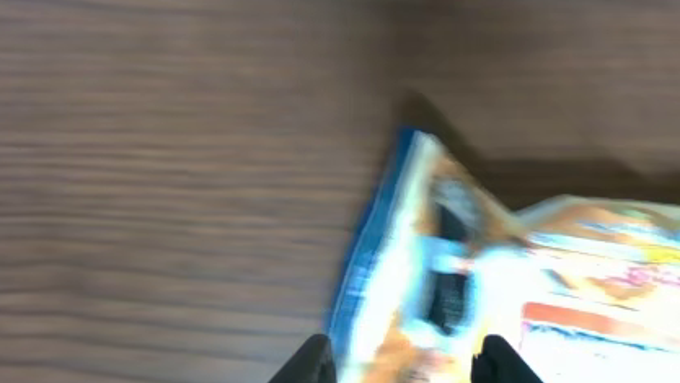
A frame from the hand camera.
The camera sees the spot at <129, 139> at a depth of 24.4 cm.
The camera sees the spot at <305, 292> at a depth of 23.4 cm.
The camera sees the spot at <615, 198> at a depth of 22.2 cm.
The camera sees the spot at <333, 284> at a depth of 23.3 cm.
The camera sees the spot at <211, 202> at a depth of 24.0 cm.
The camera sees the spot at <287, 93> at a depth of 23.8 cm.
